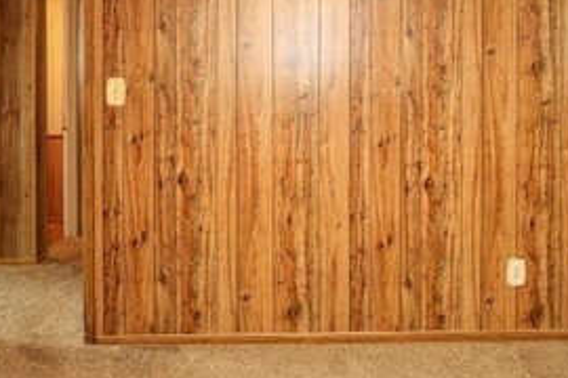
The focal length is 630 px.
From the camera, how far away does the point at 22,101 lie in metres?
5.13

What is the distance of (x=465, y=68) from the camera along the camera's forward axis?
10.6 ft

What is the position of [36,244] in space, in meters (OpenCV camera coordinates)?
(-1.88, 0.39, 5.22)

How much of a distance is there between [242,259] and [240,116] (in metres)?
0.75

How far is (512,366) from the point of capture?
3099 mm

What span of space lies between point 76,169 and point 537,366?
4367 mm

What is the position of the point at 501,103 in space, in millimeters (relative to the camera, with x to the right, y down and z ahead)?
(1160, -454, 3243)

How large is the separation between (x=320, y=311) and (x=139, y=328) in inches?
37.2

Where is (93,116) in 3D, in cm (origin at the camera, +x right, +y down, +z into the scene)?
(-98, -39, 338)

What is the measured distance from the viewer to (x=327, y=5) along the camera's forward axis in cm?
322

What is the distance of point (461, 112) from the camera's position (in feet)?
10.7

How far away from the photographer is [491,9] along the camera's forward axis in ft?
10.4

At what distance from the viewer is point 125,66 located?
132 inches

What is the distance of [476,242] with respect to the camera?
336cm

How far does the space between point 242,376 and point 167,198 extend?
97 centimetres

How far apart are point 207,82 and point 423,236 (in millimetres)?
1400

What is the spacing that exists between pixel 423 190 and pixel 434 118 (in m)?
0.38

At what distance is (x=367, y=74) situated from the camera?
3263 millimetres
